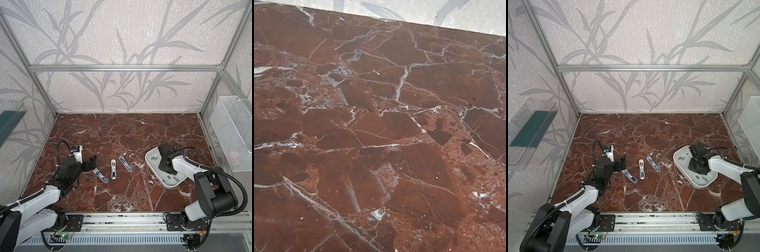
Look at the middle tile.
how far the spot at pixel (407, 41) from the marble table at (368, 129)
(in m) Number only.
0.211
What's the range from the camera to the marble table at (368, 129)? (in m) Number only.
0.276
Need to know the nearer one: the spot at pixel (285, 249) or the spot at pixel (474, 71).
spot at pixel (285, 249)
